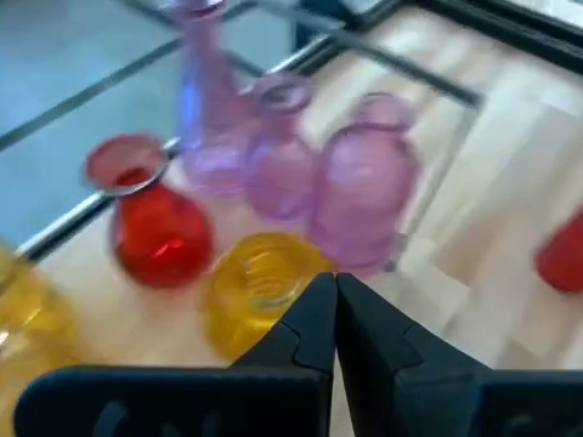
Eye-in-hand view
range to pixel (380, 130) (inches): 8
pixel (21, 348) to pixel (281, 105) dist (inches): 7
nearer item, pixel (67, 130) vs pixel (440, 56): pixel (440, 56)
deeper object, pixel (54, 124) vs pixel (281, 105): pixel (54, 124)
